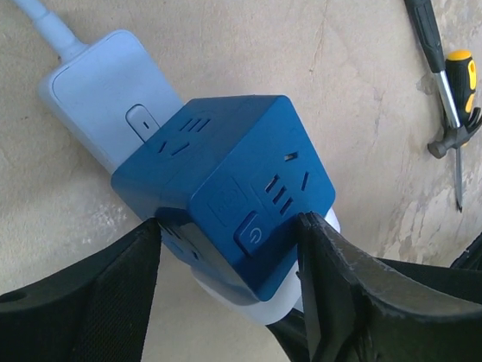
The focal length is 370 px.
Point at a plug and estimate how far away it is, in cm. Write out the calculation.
Location: (109, 94)
Endpoints: (76, 55), (150, 135)
Span in the image = sqrt((150 - 76)**2 + (135 - 55)**2) = 109 px
Actual span ~ 4.3 cm
Distance from the camera = focal length * actual span / span in the image = 370 * 4.3 / 109 = 14.6 cm
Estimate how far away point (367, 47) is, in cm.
29.3
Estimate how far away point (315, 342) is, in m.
0.110
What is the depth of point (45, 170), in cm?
16.9
